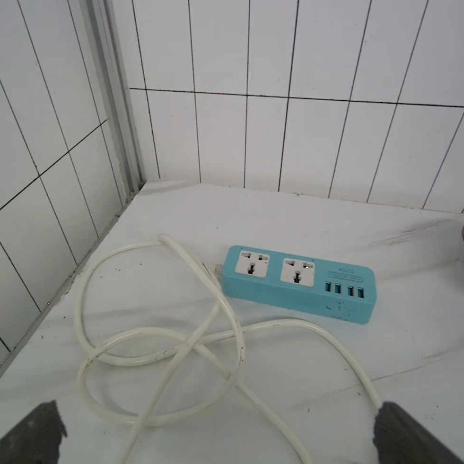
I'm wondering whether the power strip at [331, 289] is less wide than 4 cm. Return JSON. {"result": false}
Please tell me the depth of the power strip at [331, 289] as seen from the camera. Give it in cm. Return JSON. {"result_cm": 31.9}
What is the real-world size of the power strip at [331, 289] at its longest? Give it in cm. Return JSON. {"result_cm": 15.2}
